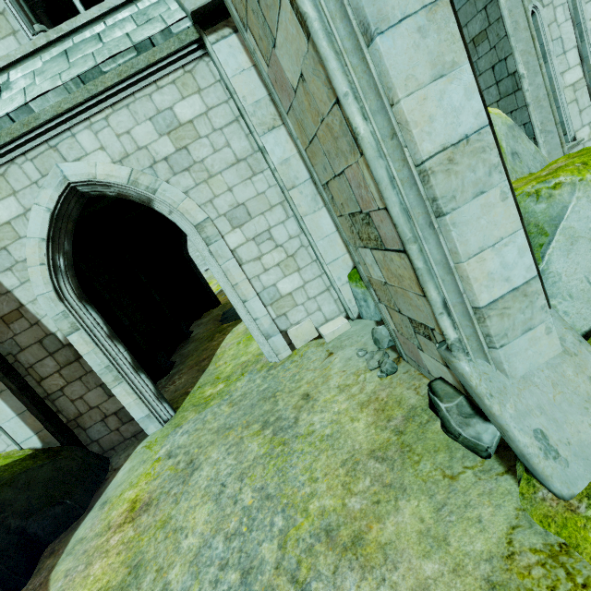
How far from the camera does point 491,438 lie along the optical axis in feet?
7.99

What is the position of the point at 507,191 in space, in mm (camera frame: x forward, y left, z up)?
(1909, -1369, 671)

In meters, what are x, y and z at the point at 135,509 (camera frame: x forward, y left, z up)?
(4.27, 2.32, -3.09)

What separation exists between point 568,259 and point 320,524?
326 centimetres

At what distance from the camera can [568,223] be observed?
2.58 metres

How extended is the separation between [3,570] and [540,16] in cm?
1335

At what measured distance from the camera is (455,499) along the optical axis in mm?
2338

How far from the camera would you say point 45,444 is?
5.70 m

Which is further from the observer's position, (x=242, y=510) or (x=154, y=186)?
(x=154, y=186)

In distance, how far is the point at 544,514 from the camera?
197 cm

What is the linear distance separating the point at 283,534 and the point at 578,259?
12.1ft

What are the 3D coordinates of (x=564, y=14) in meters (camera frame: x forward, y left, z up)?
(6.28, -5.72, 5.98)

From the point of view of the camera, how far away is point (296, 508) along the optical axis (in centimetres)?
297

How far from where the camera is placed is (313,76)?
2.22m

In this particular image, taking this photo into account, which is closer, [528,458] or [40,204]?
[528,458]

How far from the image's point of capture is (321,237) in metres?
5.71

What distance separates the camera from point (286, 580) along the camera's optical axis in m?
2.44

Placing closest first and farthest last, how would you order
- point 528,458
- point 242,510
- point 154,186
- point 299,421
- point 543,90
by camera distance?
point 528,458 < point 242,510 < point 299,421 < point 154,186 < point 543,90

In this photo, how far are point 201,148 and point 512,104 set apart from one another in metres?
6.47

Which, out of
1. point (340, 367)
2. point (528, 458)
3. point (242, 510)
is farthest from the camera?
point (340, 367)

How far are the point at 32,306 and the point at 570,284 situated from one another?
787cm

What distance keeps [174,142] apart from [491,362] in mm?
5765

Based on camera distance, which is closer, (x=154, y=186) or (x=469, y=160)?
(x=469, y=160)
